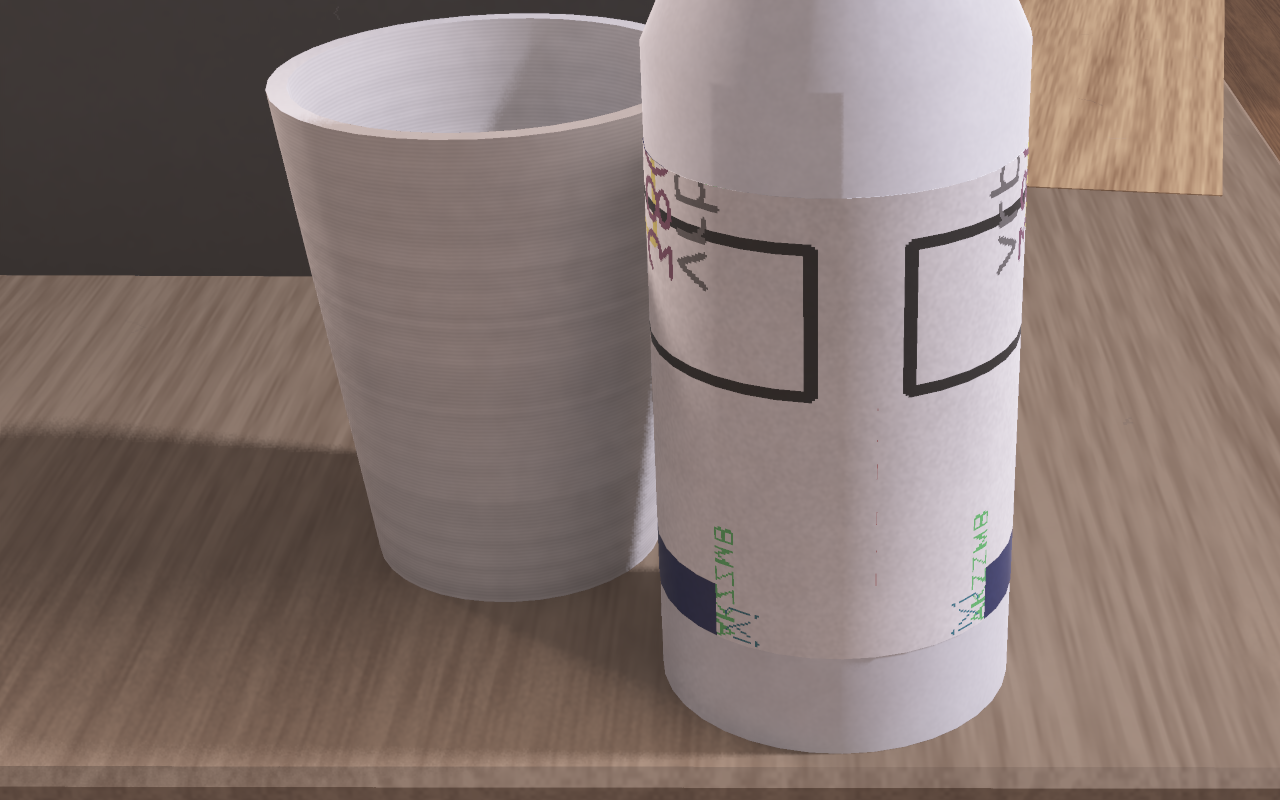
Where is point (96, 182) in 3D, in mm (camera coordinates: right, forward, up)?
(-116, 448, 46)

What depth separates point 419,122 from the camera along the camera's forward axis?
340 mm

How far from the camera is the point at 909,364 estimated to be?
0.26m

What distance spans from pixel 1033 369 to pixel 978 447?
126 mm

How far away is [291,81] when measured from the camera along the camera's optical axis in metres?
0.31

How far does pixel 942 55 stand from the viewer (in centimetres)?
24.7

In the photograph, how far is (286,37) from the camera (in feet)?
1.41

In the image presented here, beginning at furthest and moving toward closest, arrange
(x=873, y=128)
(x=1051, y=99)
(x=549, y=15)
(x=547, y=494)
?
(x=1051, y=99)
(x=549, y=15)
(x=547, y=494)
(x=873, y=128)

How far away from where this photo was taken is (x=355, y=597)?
0.33 m

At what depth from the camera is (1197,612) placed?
0.31 metres

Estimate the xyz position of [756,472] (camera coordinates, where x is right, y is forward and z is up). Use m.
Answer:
(0.015, 0.269, -0.009)

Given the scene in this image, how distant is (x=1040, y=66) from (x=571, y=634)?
1.019 feet

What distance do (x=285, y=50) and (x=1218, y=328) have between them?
0.20m

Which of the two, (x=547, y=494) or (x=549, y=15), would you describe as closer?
(x=547, y=494)

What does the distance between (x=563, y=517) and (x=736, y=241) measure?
0.07 m

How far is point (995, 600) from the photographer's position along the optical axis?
287mm

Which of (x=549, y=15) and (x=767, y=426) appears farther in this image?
(x=549, y=15)
